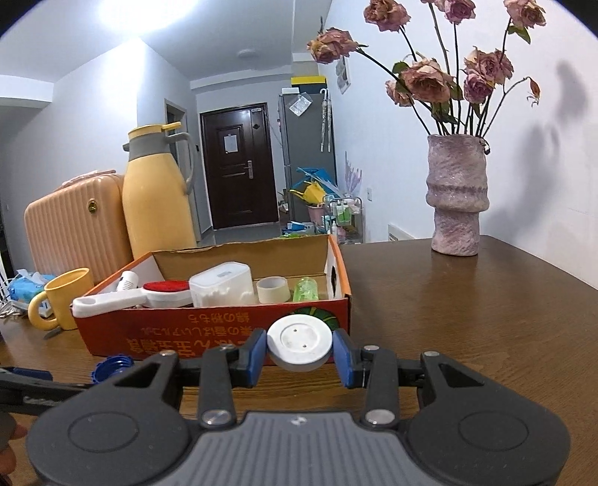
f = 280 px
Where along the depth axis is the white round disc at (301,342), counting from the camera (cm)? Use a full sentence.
The distance from the camera to the white round disc at (301,342) is 14.4 centimeters.
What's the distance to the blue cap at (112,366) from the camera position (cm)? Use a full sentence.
Measured from the camera, the blue cap at (112,366) is 24.1 centimeters away.
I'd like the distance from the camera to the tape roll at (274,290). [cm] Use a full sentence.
Looking through the camera, the tape roll at (274,290) is about 37.5 centimeters away.
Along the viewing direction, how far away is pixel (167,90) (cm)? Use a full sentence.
Pixel (167,90) lies at roughly 281.1 centimeters from the camera.
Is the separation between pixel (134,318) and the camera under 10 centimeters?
no
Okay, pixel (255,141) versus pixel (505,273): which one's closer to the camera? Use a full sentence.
In the depth comparison of pixel (255,141) and pixel (505,273), the closer one is pixel (505,273).
